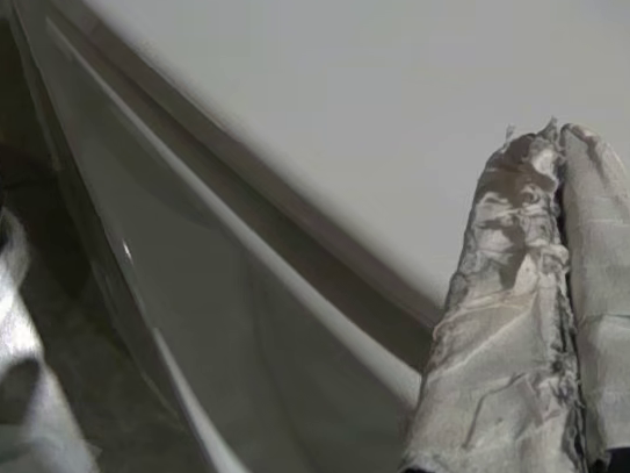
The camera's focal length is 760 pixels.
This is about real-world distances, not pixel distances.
Straight-line distance, pixel column 107, row 399 to pixel column 105, row 381: 0.018 meters.
From where the picture was taken, pixel column 94, row 300 is about 0.828 meters away.
The distance from the camera to pixel column 38, row 212 is 0.830 meters.
The distance from the camera to pixel column 127, row 452 is 0.802 meters.
The distance of pixel column 127, row 452 from pixel column 66, row 379 is about 0.093 meters.
Pixel column 116, row 425 lies at roughly 0.806 meters from the camera.
